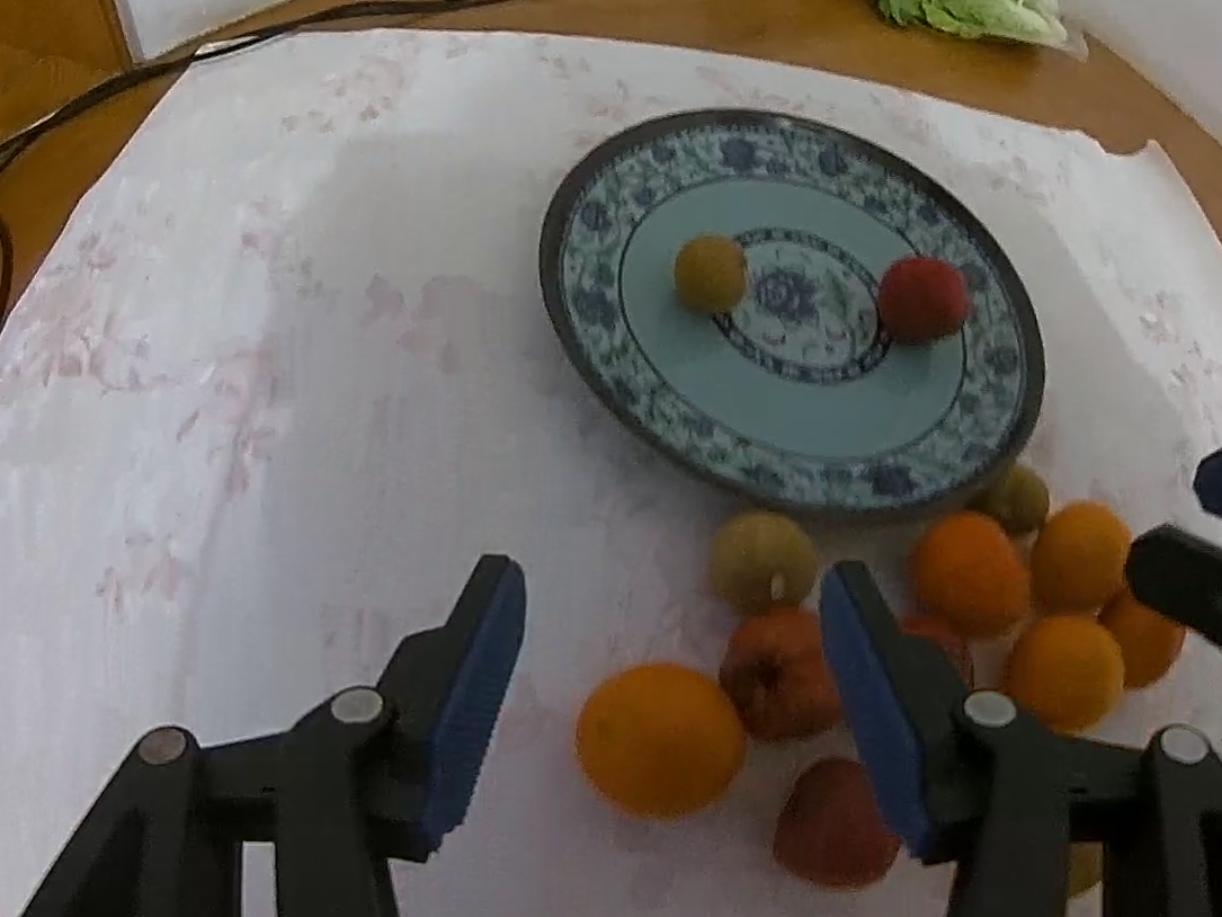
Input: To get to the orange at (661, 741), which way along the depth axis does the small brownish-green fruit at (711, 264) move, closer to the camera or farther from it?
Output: Closer
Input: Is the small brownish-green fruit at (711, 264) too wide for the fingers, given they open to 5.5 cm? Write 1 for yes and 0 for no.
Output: 0
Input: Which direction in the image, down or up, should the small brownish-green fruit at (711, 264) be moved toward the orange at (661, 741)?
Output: Down
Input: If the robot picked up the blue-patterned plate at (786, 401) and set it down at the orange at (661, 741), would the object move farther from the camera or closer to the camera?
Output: Closer
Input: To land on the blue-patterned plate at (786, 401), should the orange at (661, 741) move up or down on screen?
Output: Up
